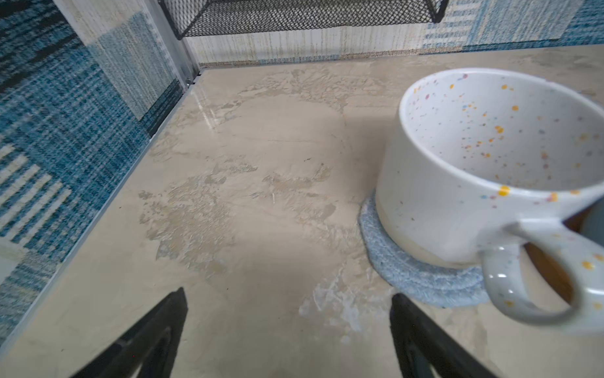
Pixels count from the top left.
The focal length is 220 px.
**Question:** Assess if point (226, 297) is at a larger distance from the camera than point (296, 113). Write 1 for yes and 0 for no.
**Answer:** 0

**Question:** Range to point (462, 98)?
**Answer:** 5.8 inches

**Question:** How much depth separates point (299, 308) from point (283, 235)?
**Answer:** 1.3 inches

